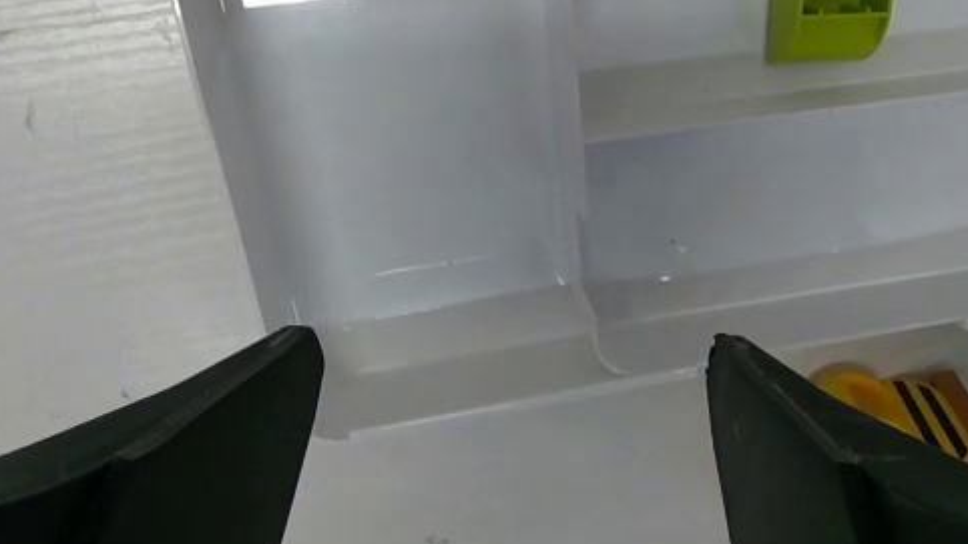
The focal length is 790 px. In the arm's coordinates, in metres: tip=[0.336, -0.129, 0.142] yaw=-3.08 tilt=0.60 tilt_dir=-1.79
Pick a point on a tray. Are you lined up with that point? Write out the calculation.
Tray: pixel (436, 352)
Where the gripper would land if lowered straight down: (450, 195)
Gap right in the image ≈ -0.007 m
Gap up in the image ≈ -0.059 m
Image right, in the arm's axes = (cos(yaw), sin(yaw)) = (cos(-3.08), sin(-3.08)) = (-0.998, -0.062)
Image up, in the arm's axes = (-sin(yaw), cos(yaw)) = (0.062, -0.998)
Move = gap right · image right + gap up · image up = -0.007 · (-0.998, -0.062) + (-0.059) · (0.062, -0.998) = (0.003, 0.059) m
New position = tip + move = (0.336, -0.129) + (0.003, 0.059) = (0.339, -0.070) m
Distance to move = √(0.003² + 0.059²) = 0.059 m
Lined up (within 0.02 m)? 0.059 ≥ 0.02, so no
